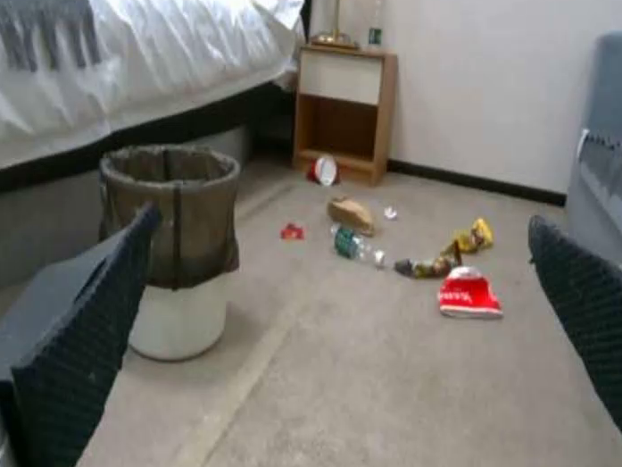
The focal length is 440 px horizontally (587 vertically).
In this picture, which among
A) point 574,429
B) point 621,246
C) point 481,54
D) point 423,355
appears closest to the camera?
point 574,429

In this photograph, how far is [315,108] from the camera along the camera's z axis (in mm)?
1990

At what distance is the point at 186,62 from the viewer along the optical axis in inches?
46.31

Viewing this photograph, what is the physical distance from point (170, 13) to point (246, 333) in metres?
0.671

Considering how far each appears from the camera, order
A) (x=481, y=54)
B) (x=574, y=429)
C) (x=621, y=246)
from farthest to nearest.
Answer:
(x=481, y=54), (x=621, y=246), (x=574, y=429)

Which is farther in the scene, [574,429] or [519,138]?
[519,138]

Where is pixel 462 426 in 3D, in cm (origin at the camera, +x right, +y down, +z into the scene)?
(24.5, 23.3, 69.6)

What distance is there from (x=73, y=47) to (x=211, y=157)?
12.47 inches

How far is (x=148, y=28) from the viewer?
104.4 centimetres

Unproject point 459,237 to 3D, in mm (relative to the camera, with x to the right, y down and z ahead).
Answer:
(449, 10, 1312)

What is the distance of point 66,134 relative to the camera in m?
0.882

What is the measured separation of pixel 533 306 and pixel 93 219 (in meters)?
1.103

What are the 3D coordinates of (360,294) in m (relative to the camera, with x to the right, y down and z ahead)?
(0.118, 0.109, 1.043)

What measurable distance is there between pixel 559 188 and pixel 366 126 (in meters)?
0.850

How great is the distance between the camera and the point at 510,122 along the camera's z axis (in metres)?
1.841

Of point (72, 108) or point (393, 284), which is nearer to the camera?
point (72, 108)

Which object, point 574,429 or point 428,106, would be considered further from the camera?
point 428,106

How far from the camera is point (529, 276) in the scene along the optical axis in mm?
1227

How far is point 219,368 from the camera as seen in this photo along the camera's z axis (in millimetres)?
762

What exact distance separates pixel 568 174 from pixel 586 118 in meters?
0.240

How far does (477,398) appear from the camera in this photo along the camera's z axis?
75.5cm

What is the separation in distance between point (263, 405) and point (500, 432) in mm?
381

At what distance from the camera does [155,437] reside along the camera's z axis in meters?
0.616
